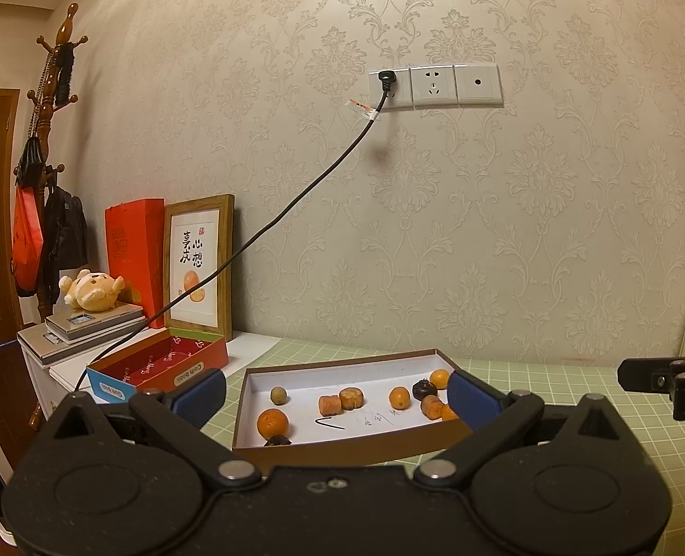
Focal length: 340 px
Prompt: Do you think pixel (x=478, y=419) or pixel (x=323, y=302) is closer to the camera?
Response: pixel (x=478, y=419)

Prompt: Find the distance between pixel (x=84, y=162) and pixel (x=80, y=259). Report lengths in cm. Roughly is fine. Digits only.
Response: 45

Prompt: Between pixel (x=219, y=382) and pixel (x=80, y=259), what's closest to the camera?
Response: pixel (x=219, y=382)

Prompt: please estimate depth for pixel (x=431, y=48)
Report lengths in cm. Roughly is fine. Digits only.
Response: 55

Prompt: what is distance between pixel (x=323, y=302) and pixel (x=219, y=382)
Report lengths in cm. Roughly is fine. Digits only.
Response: 62

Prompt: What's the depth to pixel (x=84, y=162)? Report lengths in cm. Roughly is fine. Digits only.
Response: 110

